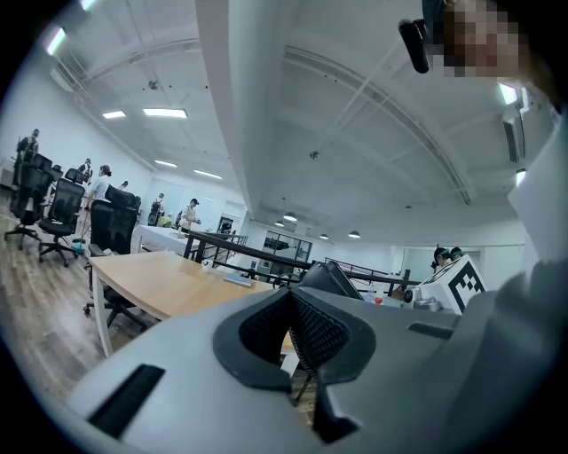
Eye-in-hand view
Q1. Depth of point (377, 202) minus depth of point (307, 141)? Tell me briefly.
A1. About 1.4 meters further away.

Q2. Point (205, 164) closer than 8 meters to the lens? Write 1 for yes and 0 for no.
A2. 1

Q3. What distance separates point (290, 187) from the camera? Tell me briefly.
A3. 4.9 meters.

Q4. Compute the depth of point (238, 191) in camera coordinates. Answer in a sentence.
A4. I'd say 5.4 meters.

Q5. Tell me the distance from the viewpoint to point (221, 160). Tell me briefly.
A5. 4.6 meters from the camera.

